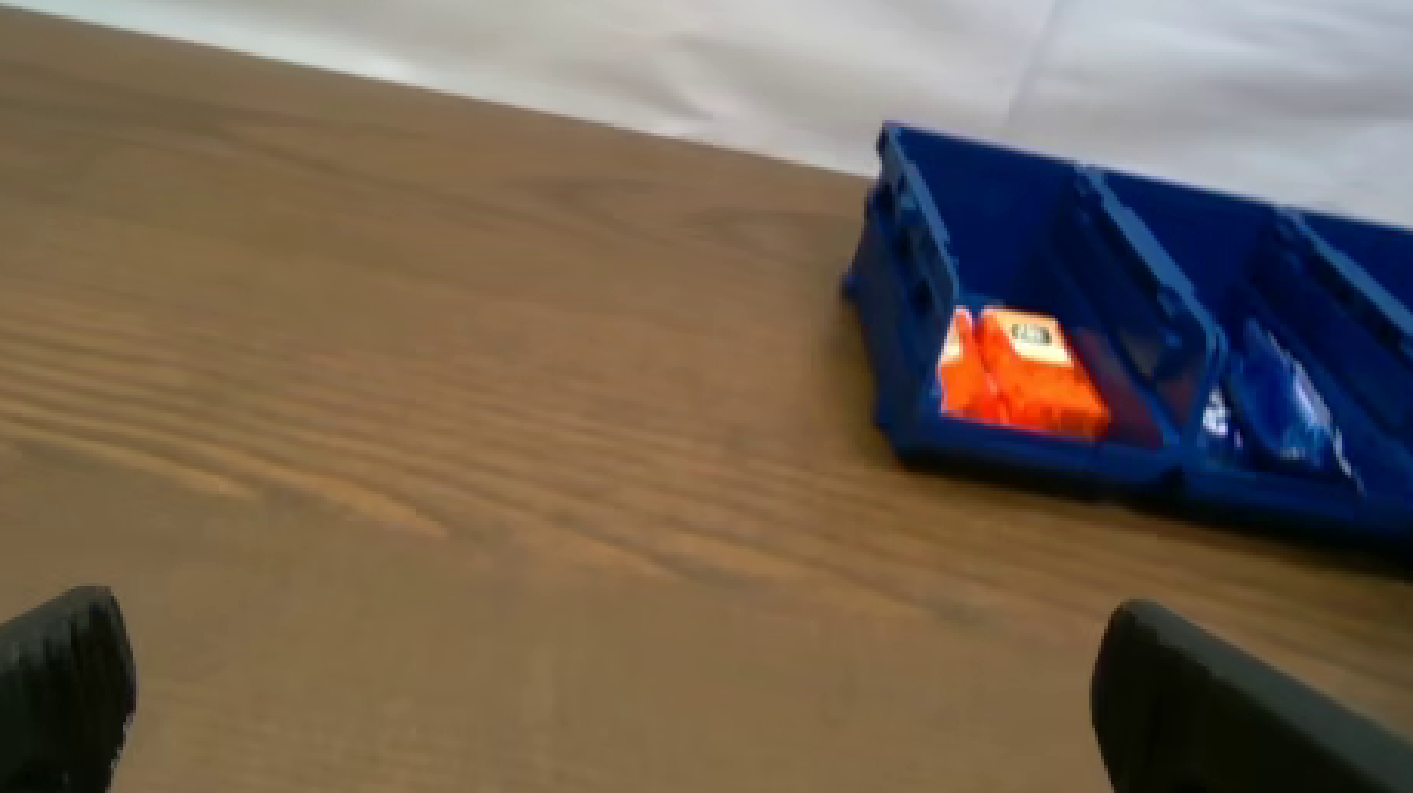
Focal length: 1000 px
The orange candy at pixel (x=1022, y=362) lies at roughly 0.396 m from the camera.
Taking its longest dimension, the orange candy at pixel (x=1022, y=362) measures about 0.061 m.
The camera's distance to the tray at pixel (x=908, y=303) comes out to 0.399 m.
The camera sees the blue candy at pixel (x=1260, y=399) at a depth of 0.399 m.
